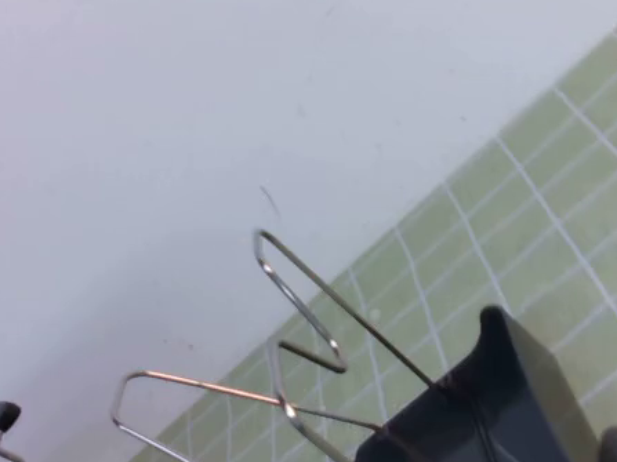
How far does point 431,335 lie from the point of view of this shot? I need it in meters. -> About 0.505 meters
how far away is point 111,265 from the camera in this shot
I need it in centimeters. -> About 62.7 centimeters
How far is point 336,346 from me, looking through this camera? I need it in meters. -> About 0.580 meters
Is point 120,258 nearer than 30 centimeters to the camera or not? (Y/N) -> N
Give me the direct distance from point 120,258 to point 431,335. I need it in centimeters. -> About 24.9 centimeters
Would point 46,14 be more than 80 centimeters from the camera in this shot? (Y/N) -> N
